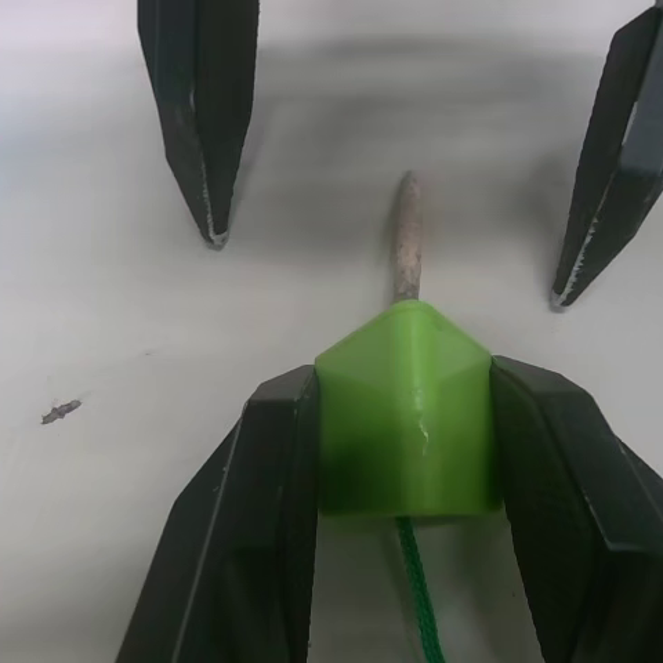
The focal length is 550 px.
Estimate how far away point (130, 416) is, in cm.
10.1
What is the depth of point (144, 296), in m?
0.111
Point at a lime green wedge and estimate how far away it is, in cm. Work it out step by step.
Pixel: (404, 410)
Endpoints: (403, 301), (412, 517)
Size in pixels = √((412 − 403)² + (517 − 301)²) = 216 px
Real size ≈ 3.2 cm
Depth = focal length × real size / size in pixels = 550 × 3.2 / 216 = 8.1 cm
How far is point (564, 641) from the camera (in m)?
0.066
